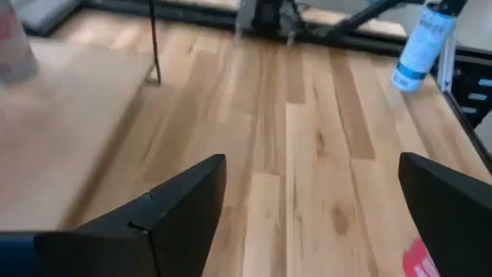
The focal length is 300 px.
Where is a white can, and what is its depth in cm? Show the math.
Pixel: (436, 24)
Edge pixels: (403, 89), (440, 14)
Size in the image = √((440 - 403)² + (89 - 14)²) = 84 px
Actual size ≈ 14.8 cm
Depth = focal length · actual size / size in the image = 300 · 14.8 / 84 = 52.9 cm
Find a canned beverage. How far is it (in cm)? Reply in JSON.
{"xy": [11, 60], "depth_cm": 34.7}
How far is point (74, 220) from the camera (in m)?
0.305
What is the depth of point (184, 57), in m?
0.541
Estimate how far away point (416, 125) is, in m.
0.515
